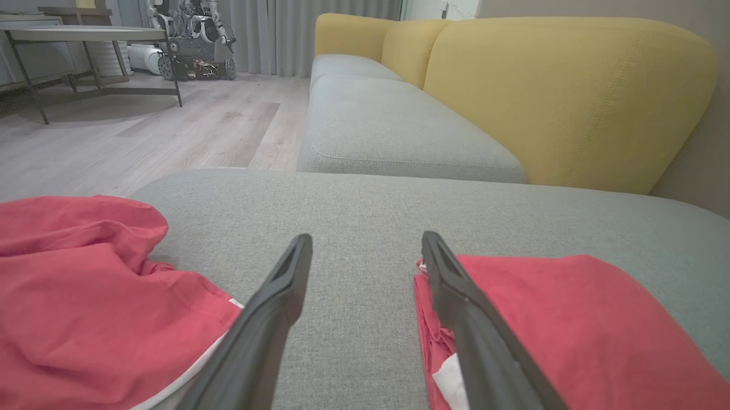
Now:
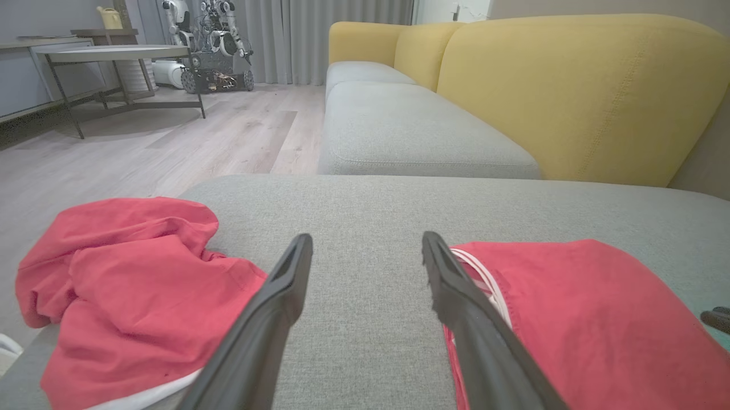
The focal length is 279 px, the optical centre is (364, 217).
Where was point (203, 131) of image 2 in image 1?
[178, 120]
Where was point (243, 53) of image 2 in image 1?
[225, 41]
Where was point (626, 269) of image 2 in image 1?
[623, 289]
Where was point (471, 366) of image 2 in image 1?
on the gripper
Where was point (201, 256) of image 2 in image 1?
[139, 268]
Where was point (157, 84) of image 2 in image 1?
[132, 69]
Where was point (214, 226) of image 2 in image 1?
[161, 232]
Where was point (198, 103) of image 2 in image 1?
[175, 91]
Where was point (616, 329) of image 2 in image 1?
[615, 362]
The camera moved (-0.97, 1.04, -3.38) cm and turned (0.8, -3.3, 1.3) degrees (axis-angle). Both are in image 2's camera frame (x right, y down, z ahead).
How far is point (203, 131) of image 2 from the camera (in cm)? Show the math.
In image 1: (178, 120)
Lens distortion: small
With the camera's turn undone = (178, 120) rotated by (-0.8, 3.3, -1.3) degrees = (199, 132)
Shift in x = 199 - 203 = -4 px, too small to triangulate
Depth by eye ~ 177.6 cm
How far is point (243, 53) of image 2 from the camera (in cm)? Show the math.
In image 1: (225, 41)
Lens distortion: small
With the camera's turn undone = (225, 41) rotated by (-0.8, 3.3, -1.3) degrees = (242, 54)
Shift in x = 242 - 243 = -1 px, too small to triangulate
Depth by eye ~ 289.2 cm
